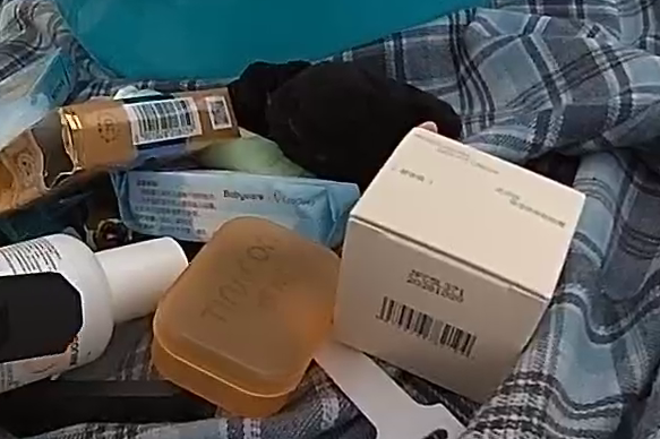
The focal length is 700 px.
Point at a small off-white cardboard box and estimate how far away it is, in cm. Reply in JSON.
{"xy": [457, 240], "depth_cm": 16.1}
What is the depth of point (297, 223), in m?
0.217
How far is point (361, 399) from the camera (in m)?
0.181
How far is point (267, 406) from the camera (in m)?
0.173
